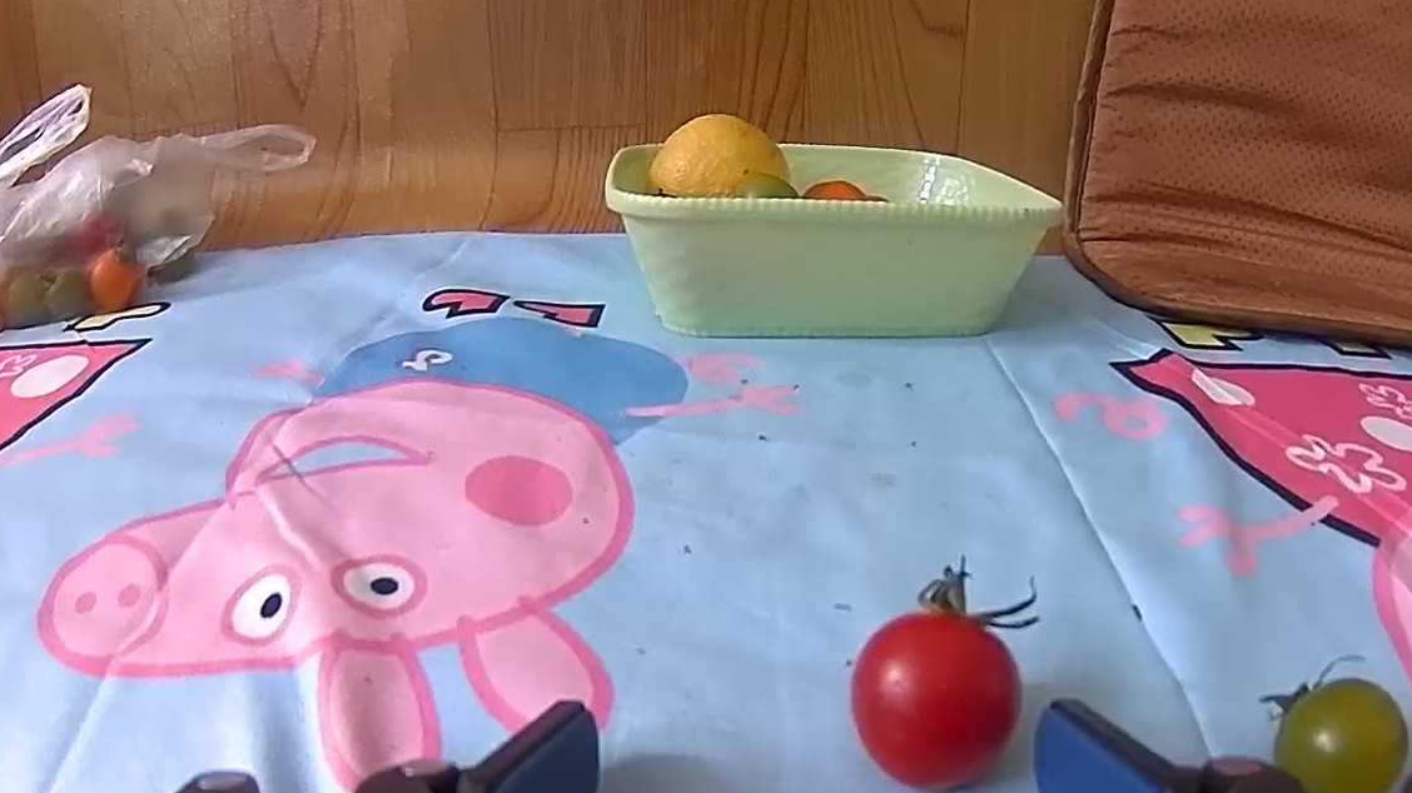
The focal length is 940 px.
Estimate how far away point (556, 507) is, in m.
0.228
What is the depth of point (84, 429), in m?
0.246
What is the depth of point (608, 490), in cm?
23.6
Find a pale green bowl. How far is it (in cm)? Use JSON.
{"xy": [934, 259], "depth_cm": 32.1}
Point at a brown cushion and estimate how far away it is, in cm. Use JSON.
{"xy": [1317, 140], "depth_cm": 48.2}
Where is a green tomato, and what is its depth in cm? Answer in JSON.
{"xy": [1345, 738], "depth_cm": 14.6}
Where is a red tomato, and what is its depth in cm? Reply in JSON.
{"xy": [934, 693], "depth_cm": 14.8}
